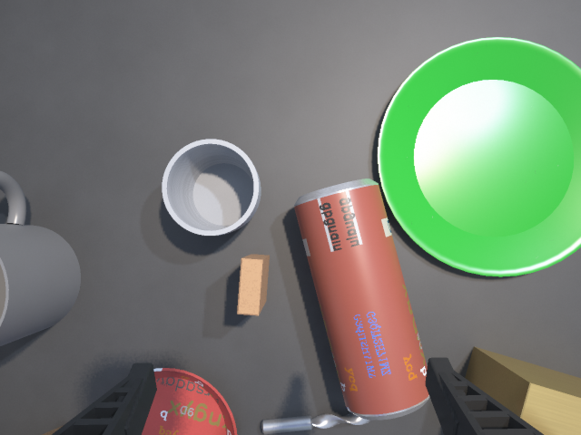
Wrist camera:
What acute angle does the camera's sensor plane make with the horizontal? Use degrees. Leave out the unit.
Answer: 2
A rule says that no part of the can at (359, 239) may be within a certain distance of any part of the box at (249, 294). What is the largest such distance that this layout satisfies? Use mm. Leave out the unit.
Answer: 24
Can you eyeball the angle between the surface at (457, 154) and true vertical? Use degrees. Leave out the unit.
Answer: 90
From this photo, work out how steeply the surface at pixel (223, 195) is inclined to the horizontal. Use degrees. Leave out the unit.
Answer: 0
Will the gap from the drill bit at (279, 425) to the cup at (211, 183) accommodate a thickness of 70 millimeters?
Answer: Yes
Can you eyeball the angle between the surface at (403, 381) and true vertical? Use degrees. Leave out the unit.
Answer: 73
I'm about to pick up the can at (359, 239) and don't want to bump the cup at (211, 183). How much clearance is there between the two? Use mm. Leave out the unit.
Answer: 21
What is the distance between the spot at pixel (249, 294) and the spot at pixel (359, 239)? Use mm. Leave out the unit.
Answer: 68
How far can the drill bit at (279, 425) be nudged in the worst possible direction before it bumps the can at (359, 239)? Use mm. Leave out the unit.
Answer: 10
